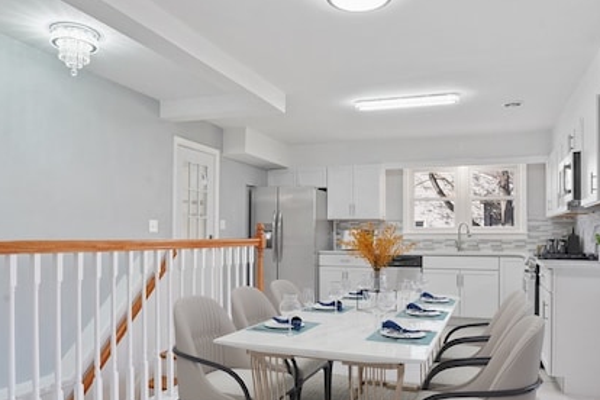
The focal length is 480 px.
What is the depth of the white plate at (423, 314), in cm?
268.9
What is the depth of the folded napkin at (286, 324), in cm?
235.5
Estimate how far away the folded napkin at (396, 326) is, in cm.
220.3
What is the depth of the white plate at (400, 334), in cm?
211.9
